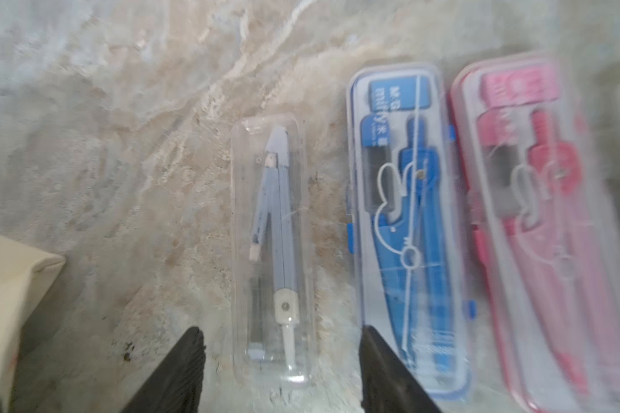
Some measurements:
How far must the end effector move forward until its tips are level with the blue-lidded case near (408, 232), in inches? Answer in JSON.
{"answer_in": 2.1}
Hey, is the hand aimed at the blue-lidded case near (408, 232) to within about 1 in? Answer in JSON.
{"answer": false}
